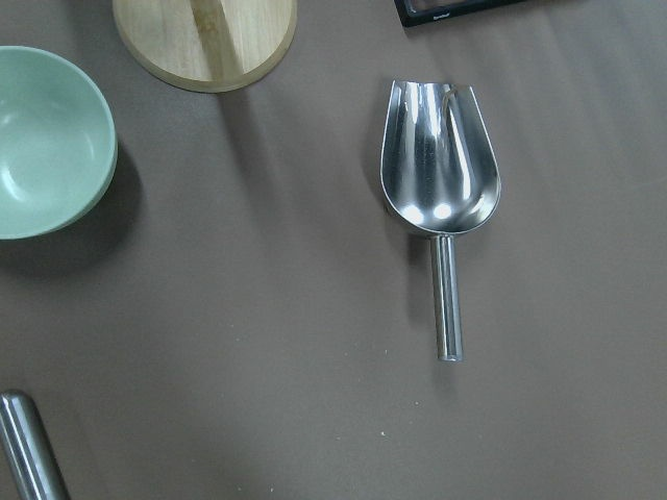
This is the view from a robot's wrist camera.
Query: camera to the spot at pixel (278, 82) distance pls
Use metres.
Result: 0.410
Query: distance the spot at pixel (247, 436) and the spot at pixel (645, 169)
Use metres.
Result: 0.425
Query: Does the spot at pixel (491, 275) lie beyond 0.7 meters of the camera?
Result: no
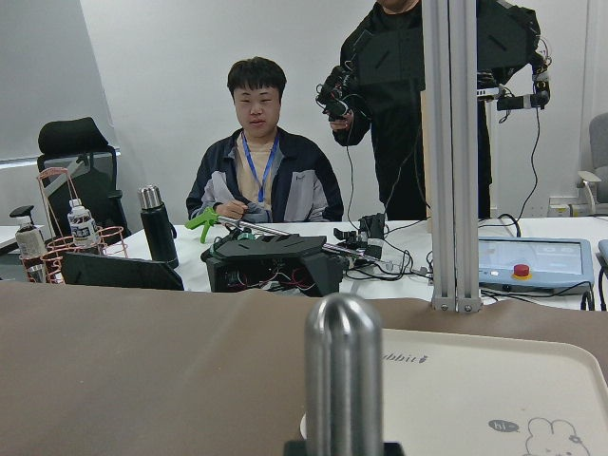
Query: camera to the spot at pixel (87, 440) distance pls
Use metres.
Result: 0.510
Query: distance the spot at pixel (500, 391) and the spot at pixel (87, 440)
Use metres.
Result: 0.476
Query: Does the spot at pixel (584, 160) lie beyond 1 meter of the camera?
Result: yes
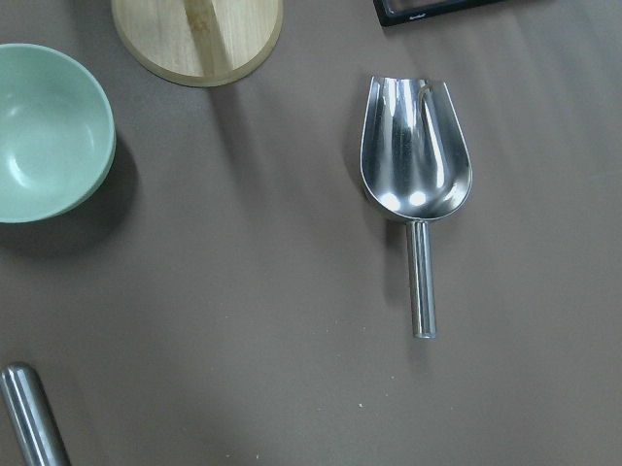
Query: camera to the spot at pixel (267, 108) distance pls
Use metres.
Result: 0.408
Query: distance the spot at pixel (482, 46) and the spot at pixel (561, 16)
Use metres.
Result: 0.095
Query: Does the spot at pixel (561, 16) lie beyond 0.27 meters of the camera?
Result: yes
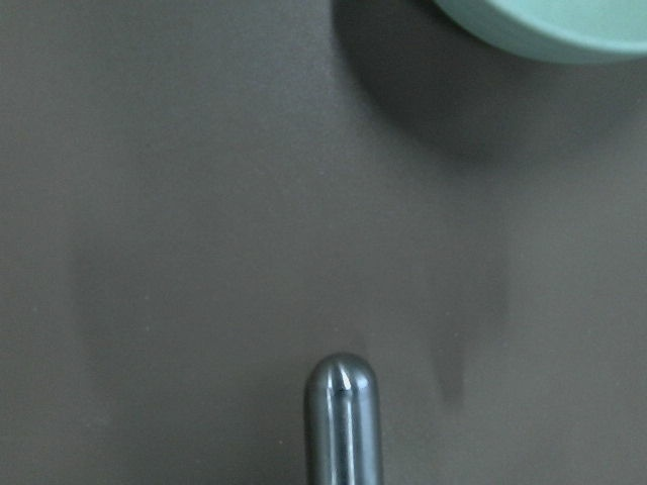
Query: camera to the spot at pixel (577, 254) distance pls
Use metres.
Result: 0.182
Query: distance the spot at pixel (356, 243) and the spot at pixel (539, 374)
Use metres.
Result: 0.088
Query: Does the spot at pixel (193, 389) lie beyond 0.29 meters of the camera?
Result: no
